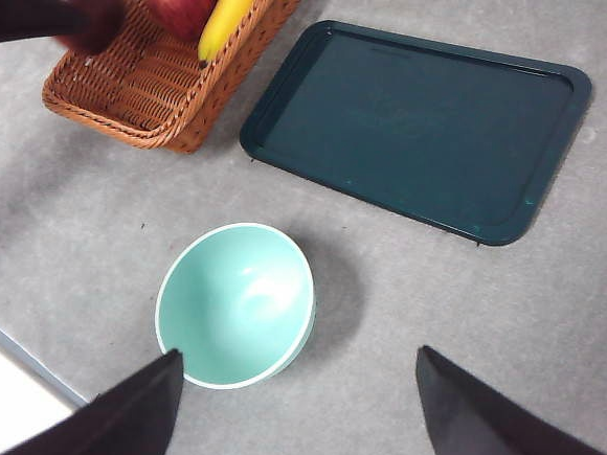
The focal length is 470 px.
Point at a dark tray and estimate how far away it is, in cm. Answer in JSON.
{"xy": [445, 135], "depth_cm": 38.8}
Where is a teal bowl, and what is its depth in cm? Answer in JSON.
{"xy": [235, 297], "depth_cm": 39.4}
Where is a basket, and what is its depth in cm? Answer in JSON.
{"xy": [142, 93], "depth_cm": 51.5}
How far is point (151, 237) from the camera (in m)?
0.45
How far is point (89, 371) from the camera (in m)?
0.41
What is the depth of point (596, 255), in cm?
32.3
